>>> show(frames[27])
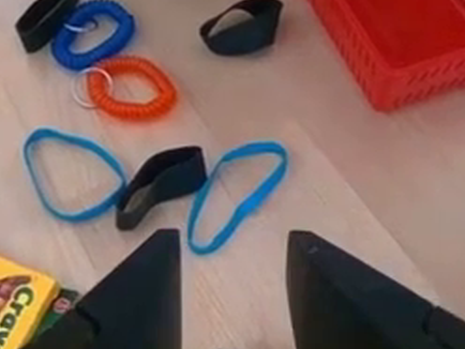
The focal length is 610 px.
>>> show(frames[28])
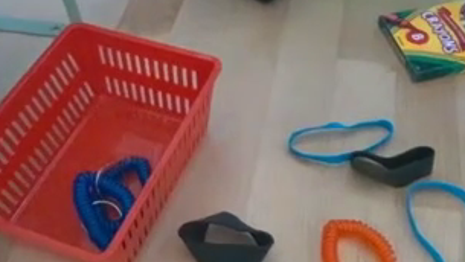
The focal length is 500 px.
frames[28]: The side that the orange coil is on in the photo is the right.
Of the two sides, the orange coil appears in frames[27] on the left.
